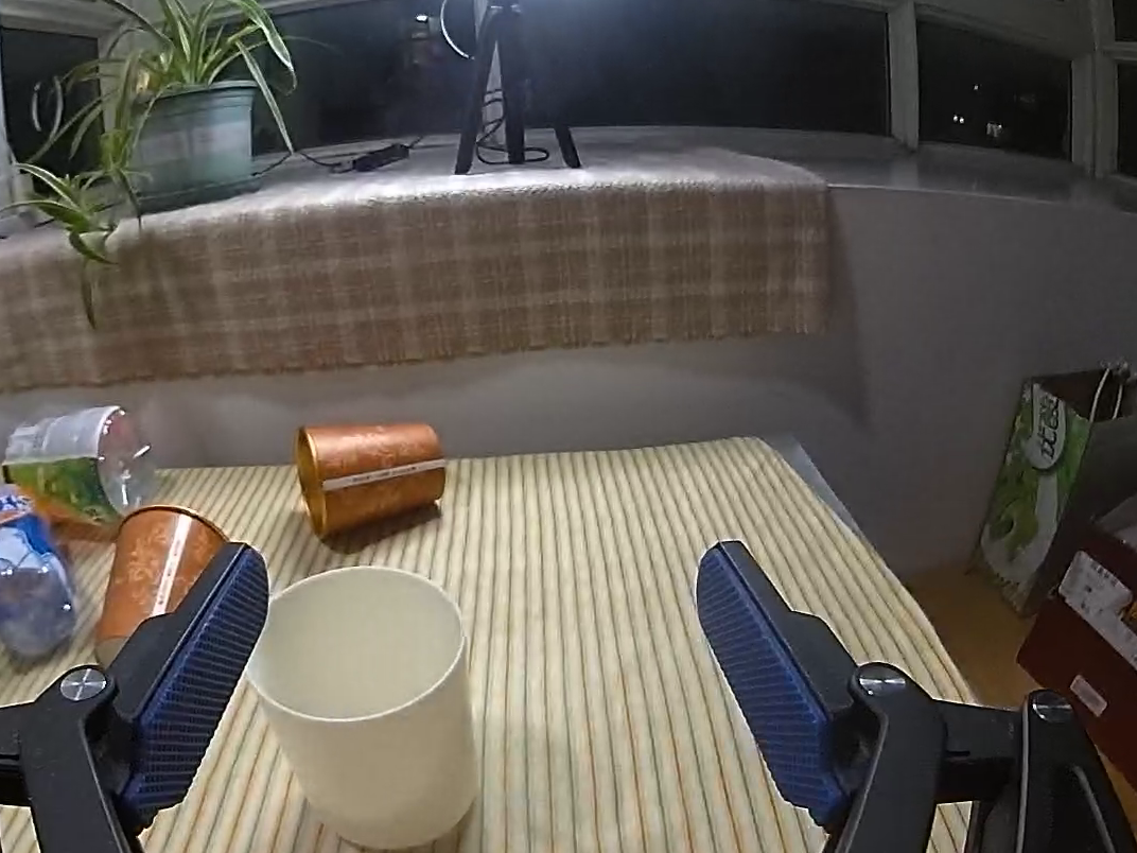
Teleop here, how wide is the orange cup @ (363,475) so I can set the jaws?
5.8 centimetres.

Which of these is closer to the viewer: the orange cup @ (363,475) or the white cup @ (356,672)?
The white cup.

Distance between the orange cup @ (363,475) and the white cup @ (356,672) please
16.1 centimetres.

